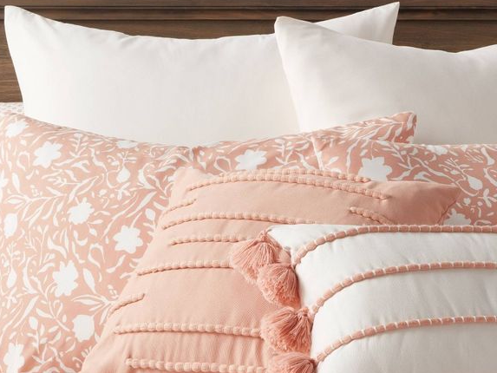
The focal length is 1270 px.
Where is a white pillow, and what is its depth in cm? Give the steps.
Location: (161, 80)
Edges: (19, 80), (387, 42)
Size in pixels = √((387 - 19)² + (80 - 42)²) = 370 px
True size ≈ 64.3 cm
Depth = focal length × true size / size in pixels = 1270 × 64.3 / 370 = 220.7 cm
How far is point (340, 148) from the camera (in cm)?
184.8
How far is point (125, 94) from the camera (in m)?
2.189
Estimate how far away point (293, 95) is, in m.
2.165
